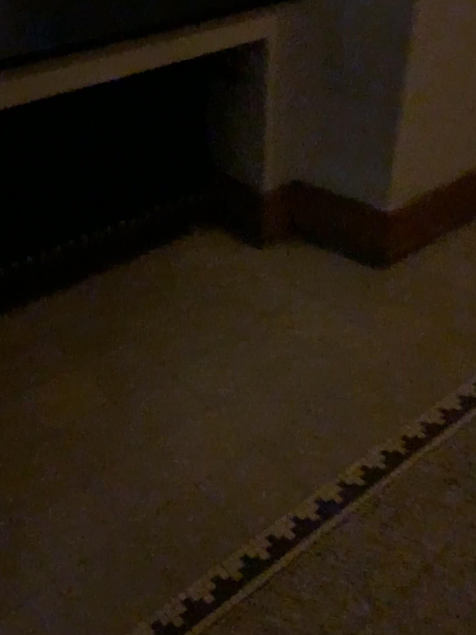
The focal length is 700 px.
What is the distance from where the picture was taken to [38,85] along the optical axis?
1777 millimetres

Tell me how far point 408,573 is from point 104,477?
76 centimetres

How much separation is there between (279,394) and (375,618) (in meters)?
0.69

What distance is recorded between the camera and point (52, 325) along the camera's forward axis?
2.28 m

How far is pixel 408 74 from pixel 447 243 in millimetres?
746

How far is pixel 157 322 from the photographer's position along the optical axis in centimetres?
230

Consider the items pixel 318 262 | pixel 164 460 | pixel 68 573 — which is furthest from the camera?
pixel 318 262

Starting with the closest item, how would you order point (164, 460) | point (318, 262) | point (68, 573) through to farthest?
point (68, 573), point (164, 460), point (318, 262)

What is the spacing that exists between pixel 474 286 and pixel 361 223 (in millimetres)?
444

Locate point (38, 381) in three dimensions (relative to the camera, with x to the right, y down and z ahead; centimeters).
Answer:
(-59, 19, 207)

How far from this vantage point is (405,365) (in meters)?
2.12

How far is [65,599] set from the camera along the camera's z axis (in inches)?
60.2

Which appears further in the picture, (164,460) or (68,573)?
(164,460)

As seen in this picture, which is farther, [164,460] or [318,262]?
[318,262]

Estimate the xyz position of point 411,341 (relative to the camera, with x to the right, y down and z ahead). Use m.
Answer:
(0.54, 0.08, 2.21)

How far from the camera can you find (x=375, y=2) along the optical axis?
211 centimetres

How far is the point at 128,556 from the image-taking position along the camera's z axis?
161 centimetres

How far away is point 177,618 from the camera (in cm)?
149

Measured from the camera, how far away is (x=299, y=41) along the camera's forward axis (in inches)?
91.8

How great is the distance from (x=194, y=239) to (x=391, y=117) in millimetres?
882

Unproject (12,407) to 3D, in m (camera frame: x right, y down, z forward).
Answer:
(-0.64, 0.26, 1.98)

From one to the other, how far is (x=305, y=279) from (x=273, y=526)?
1041 millimetres
